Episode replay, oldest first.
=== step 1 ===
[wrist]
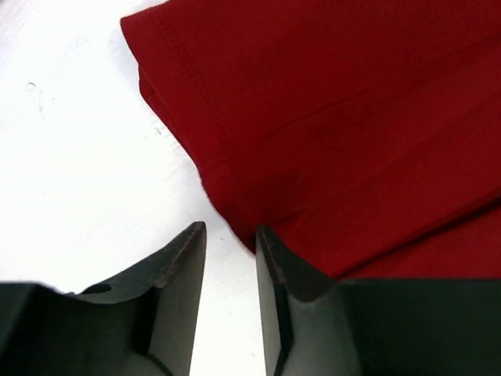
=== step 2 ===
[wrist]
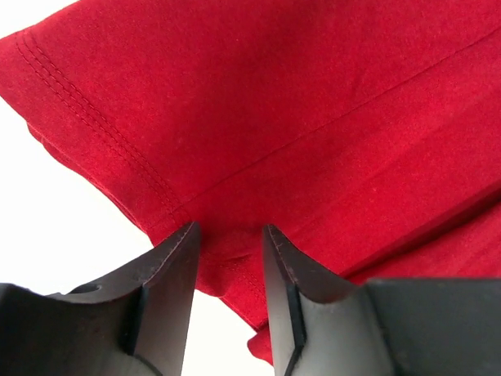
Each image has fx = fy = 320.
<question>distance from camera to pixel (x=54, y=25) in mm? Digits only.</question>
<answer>115</answer>
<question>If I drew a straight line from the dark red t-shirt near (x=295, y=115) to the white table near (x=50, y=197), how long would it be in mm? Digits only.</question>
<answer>130</answer>
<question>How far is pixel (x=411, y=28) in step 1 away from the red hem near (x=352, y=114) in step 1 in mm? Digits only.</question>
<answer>47</answer>
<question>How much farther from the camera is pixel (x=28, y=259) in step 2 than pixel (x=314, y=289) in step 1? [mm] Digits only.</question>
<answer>105</answer>
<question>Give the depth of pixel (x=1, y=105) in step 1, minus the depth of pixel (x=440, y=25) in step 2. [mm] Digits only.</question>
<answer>71</answer>
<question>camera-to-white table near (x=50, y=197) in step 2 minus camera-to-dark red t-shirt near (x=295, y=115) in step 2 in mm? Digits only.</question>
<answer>22</answer>
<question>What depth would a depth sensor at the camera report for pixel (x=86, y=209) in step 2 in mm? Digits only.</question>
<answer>165</answer>
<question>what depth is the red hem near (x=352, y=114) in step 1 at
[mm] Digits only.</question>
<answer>169</answer>
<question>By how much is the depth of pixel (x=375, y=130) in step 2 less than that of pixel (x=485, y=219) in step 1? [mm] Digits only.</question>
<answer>28</answer>
